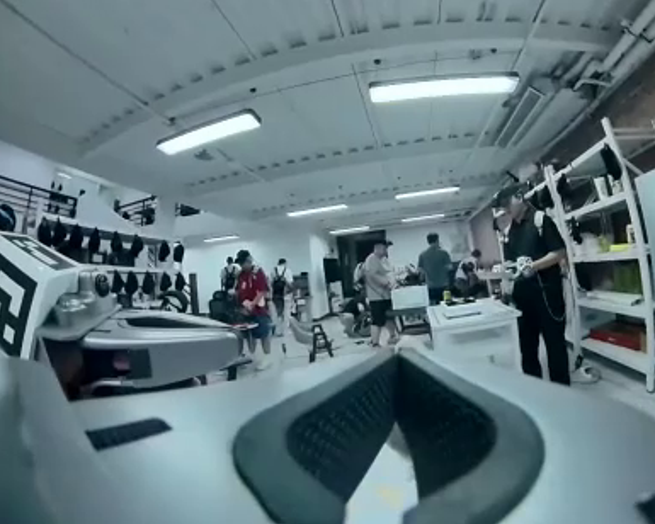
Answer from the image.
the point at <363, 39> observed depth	1419 millimeters
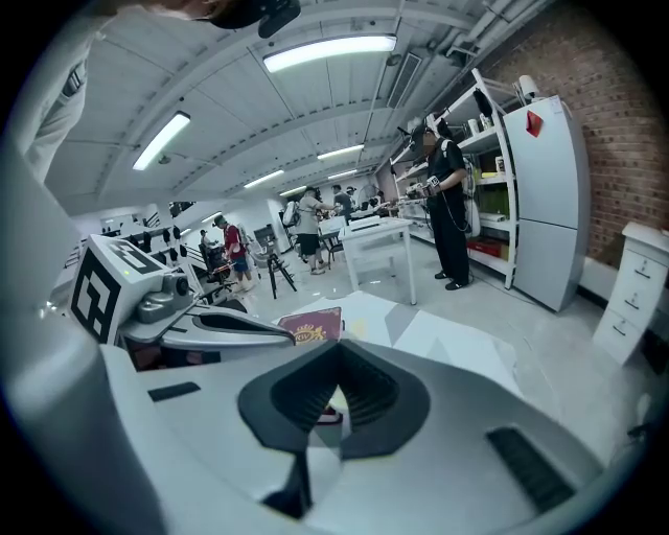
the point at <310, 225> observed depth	2726 millimeters
